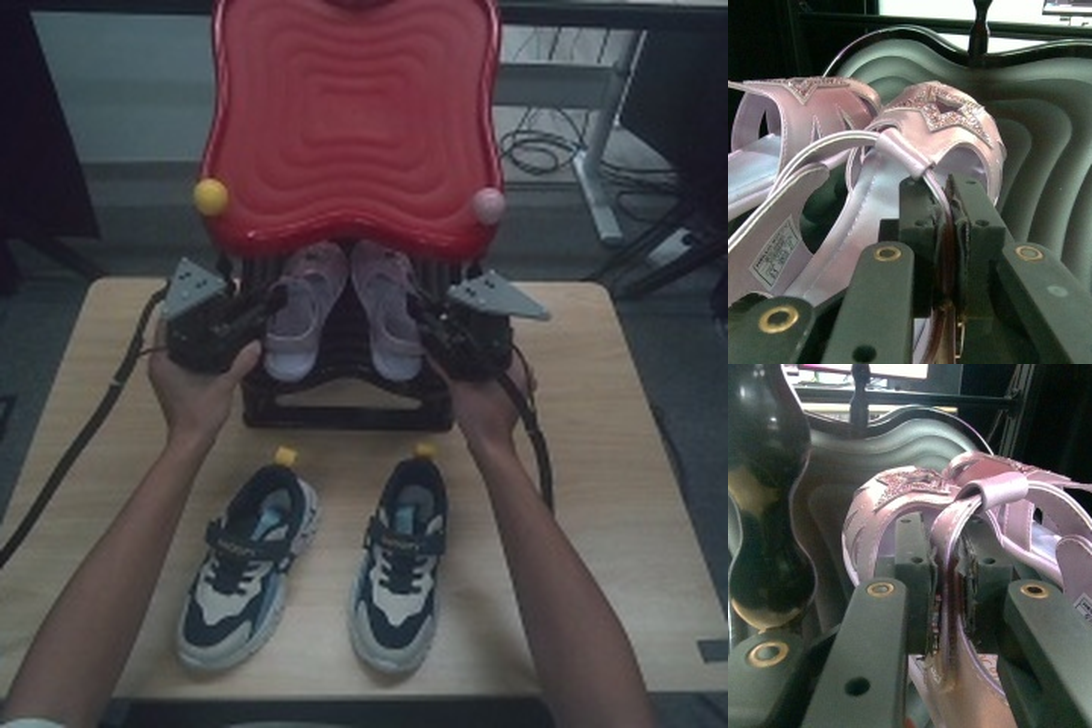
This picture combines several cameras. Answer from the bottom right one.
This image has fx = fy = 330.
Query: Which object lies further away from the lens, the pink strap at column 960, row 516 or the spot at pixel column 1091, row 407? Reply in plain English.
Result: The spot at pixel column 1091, row 407 is farther.
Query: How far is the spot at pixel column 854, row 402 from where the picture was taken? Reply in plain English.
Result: Around 27.4 cm.
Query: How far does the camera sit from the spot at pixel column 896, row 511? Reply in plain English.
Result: About 12.7 cm from the camera.
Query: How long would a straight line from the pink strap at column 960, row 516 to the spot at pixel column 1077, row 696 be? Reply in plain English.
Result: Just about 5.2 cm.
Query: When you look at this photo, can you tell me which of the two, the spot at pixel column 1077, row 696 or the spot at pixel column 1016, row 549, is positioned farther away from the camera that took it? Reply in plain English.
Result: Farther: the spot at pixel column 1016, row 549
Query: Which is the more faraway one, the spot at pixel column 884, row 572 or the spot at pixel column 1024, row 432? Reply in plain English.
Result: The spot at pixel column 1024, row 432 is deeper.
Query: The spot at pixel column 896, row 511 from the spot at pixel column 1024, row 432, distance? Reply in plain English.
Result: Approximately 143.6 cm.
